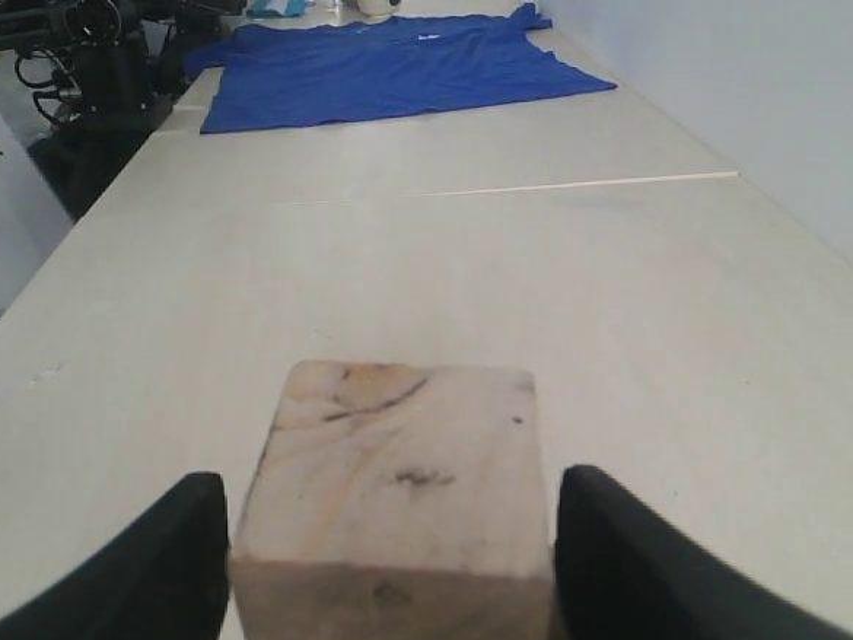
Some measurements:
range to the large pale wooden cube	85 mm.
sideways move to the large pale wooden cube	1 mm left.
